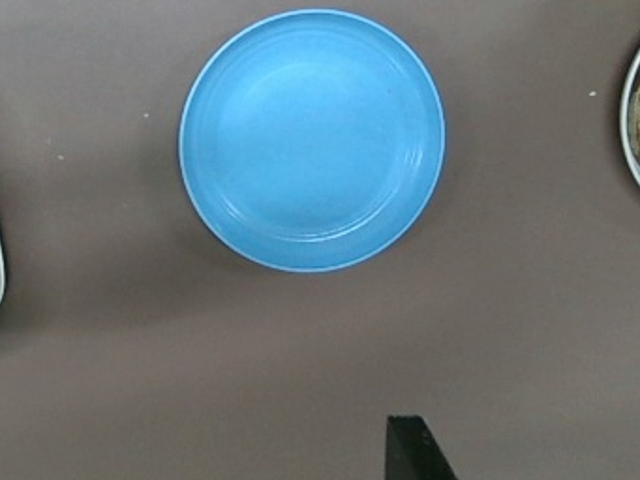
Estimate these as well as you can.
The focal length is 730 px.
Prompt: Would the fingertips move past the blue plate @ (x=312, y=120) with the gripper advancing 90 centimeters? Write 1 for yes and 0 for no.
Response: 1

Prompt: Which lateral direction in the image, right or left, should the blue plate @ (x=312, y=120) be shifted to align with the gripper?
Response: left

